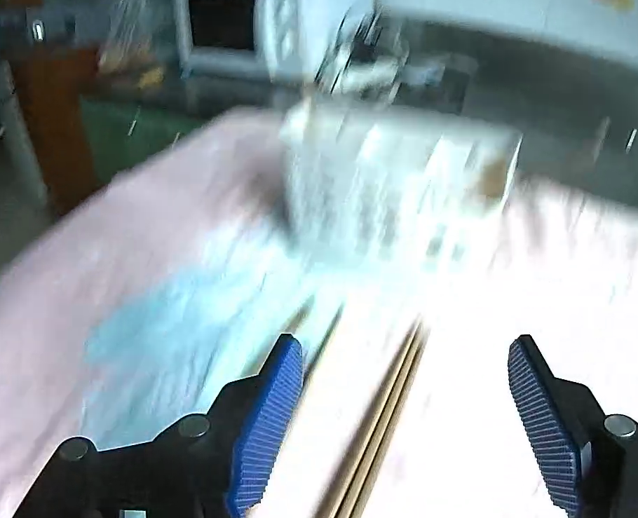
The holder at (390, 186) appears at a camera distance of 0.331 m.
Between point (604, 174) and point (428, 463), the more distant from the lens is point (604, 174).
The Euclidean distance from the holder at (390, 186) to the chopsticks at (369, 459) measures 0.206 m.
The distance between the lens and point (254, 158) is 0.614 m.
